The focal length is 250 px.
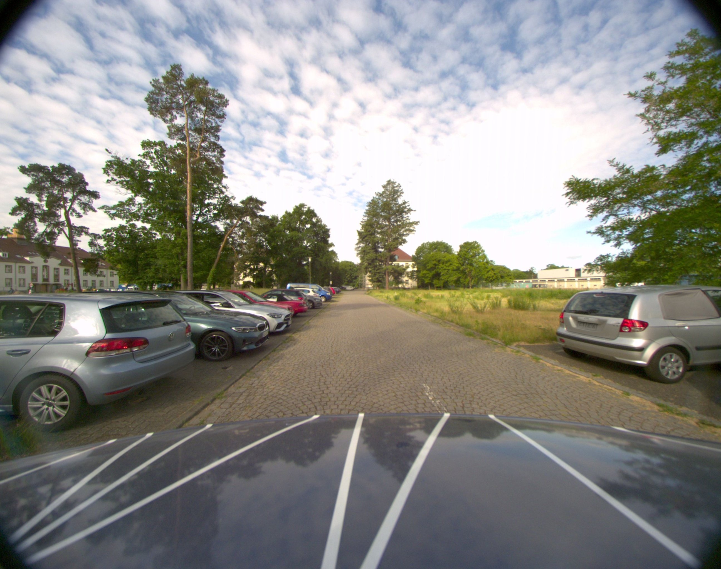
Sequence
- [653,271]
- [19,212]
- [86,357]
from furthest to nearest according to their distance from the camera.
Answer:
[19,212] > [653,271] > [86,357]

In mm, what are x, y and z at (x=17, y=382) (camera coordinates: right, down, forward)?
(-3531, 975, 2598)

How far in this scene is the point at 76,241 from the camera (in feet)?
141

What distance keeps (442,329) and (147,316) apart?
29.6 feet

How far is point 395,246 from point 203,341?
5845 centimetres

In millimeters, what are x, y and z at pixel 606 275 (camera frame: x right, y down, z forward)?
(8340, -405, 8639)

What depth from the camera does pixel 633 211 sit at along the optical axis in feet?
23.7

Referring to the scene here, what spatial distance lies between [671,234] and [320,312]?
48.3 feet

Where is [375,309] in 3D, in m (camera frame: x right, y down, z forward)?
(0.98, 1.57, 17.87)

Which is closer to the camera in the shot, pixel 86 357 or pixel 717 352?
pixel 86 357

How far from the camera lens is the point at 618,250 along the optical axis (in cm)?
922

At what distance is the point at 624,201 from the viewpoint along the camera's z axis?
7.65 metres

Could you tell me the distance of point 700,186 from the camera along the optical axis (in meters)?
6.32

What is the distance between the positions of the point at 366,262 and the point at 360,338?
227 feet

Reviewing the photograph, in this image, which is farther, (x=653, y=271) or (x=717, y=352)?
(x=653, y=271)

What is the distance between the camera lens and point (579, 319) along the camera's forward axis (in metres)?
5.17

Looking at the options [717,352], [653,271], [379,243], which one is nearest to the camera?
[717,352]

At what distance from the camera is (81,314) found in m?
2.99

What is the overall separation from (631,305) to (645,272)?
523 centimetres

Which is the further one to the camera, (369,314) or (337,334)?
(369,314)

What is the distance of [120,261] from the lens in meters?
62.4

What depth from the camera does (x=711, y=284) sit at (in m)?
7.07

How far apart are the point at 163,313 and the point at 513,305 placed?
1605 cm
